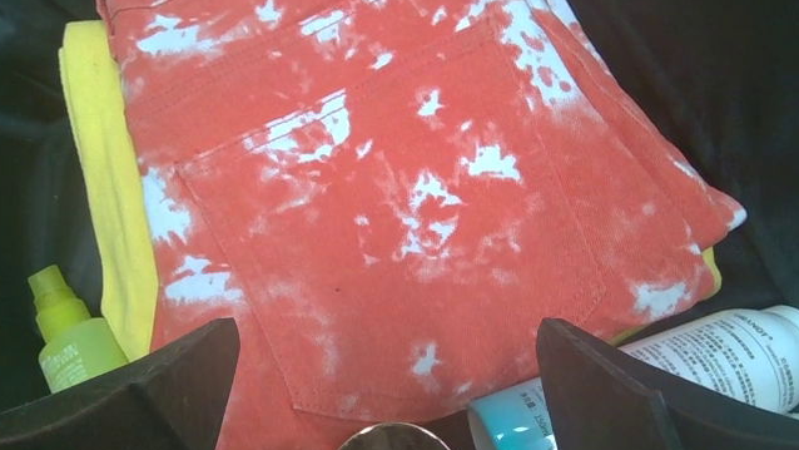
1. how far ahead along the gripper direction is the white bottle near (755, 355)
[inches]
0.7
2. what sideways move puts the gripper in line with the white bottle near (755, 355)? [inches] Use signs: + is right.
5.3
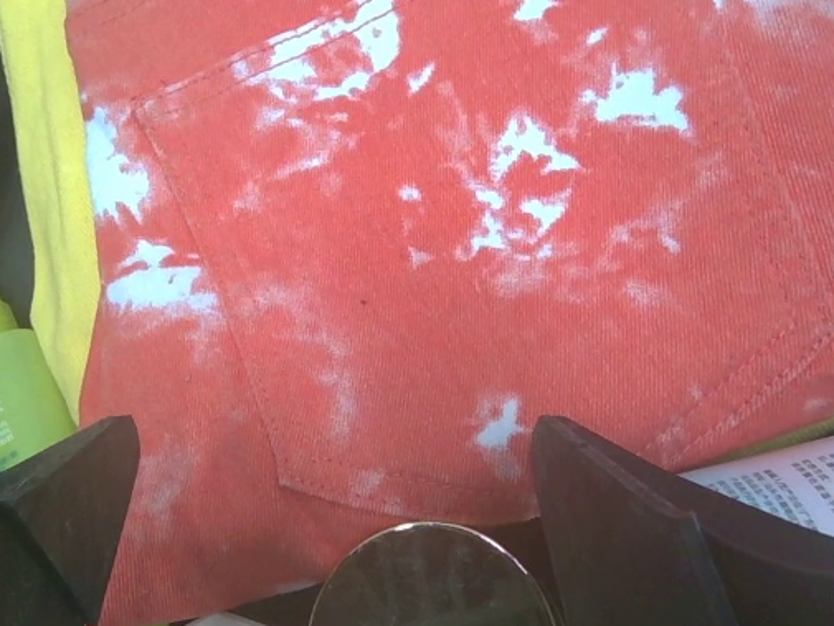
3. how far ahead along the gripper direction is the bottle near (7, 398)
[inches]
2.1
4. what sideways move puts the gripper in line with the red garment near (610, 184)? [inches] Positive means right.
2.7
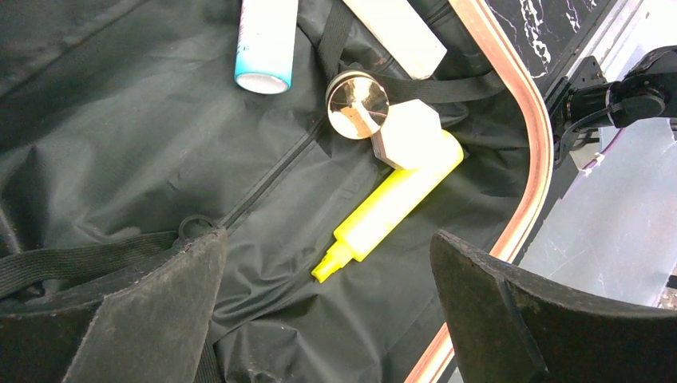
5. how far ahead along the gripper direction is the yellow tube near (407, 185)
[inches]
6.1
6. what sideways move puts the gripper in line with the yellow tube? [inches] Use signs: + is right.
3.2
